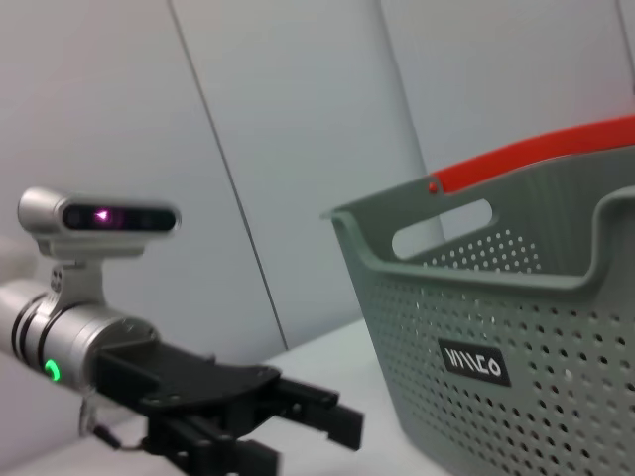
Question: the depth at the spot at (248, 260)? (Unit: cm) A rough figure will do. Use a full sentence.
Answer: The z-distance from the camera to the spot at (248, 260) is 82 cm.

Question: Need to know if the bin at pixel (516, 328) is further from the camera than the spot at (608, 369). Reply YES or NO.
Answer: YES

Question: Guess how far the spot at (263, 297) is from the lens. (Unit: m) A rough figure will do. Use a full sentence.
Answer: The distance between the lens and the spot at (263, 297) is 0.83 m.

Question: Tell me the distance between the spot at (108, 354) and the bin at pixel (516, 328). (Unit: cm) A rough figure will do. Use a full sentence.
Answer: The direct distance between the spot at (108, 354) and the bin at pixel (516, 328) works out to 25 cm.

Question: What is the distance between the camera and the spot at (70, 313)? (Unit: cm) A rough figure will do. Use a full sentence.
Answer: Measured from the camera, the spot at (70, 313) is 41 cm away.

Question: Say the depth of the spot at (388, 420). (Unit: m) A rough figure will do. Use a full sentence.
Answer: In this image, the depth of the spot at (388, 420) is roughly 0.53 m.

